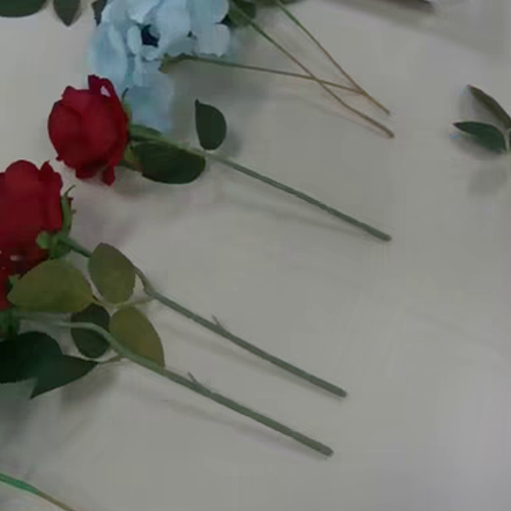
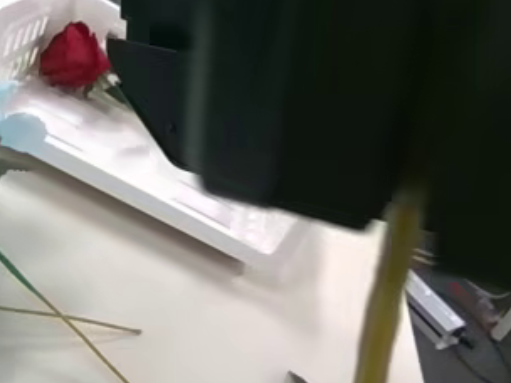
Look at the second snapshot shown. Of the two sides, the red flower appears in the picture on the left.
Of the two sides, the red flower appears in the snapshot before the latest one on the left.
